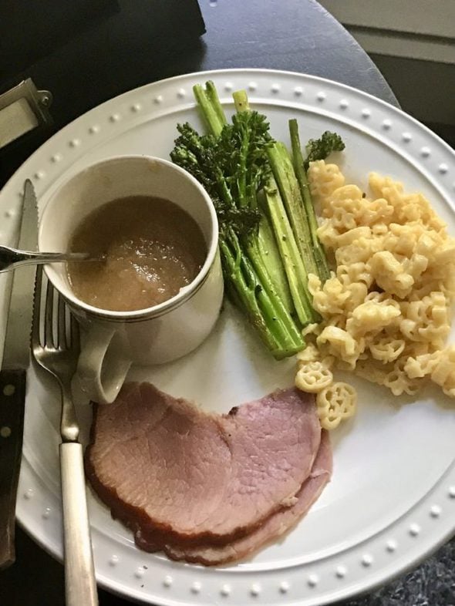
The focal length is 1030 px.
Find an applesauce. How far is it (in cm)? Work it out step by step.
Location: (136, 253)
Endpoints: (68, 277), (200, 231)
Apparent size = √((200 − 68)² + (277 − 231)²) = 140 px
Actual size ≈ 7.2 cm
Distance = focal length × actual size / apparent size = 1030 × 7.2 / 140 = 53.0 cm
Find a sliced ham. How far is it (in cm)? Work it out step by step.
Location: (199, 462)
Endpoints: (88, 471), (315, 455)
Apparent size = √((315 − 88)² + (471 − 455)²) = 228 px
Actual size ≈ 11.4 cm
Distance = focal length × actual size / apparent size = 1030 × 11.4 / 228 = 51.5 cm
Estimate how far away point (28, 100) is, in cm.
59.7
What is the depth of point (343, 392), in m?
0.521
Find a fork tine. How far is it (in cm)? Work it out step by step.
Location: (37, 308)
Endpoints: (35, 346), (39, 265)
Apparent size = √((39 − 35)² + (346 − 265)²) = 81 px
Actual size ≈ 4.2 cm
Distance = focal length × actual size / apparent size = 1030 × 4.2 / 81 = 53.4 cm
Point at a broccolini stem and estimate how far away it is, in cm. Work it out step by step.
Location: (308, 201)
Endpoints: (291, 119), (325, 280)
Apparent size = √((325 − 291)² + (280 − 119)²) = 165 px
Actual size ≈ 9.1 cm
Distance = focal length × actual size / apparent size = 1030 × 9.1 / 165 = 56.8 cm
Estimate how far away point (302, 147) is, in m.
0.584
